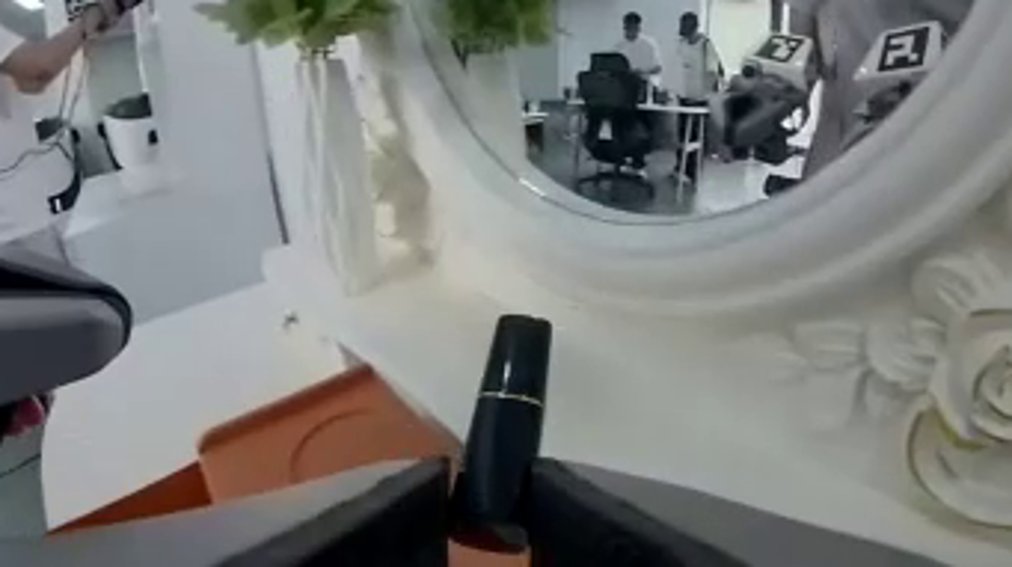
grip width for the slim black makeup tube: 2 cm.
